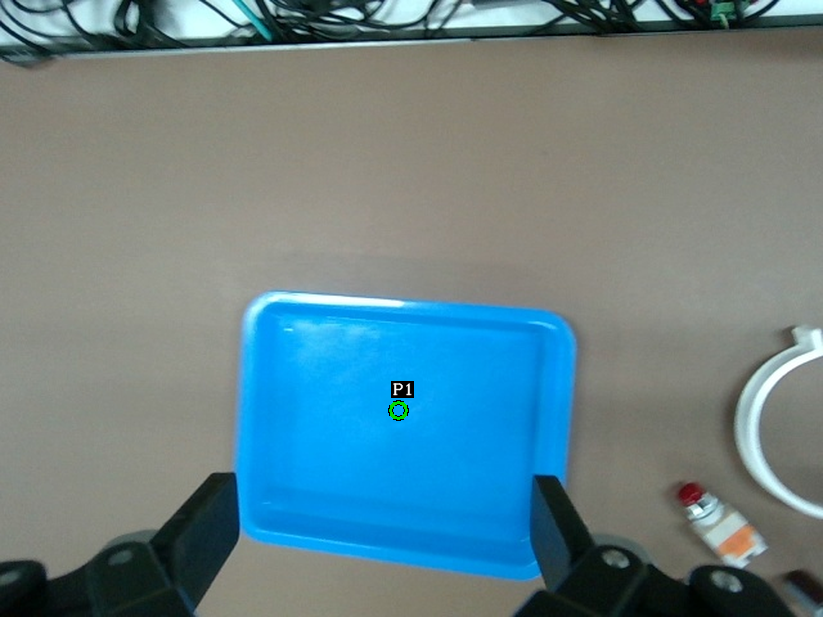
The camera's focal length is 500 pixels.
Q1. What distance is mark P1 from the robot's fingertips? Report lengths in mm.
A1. Approx. 362 mm.

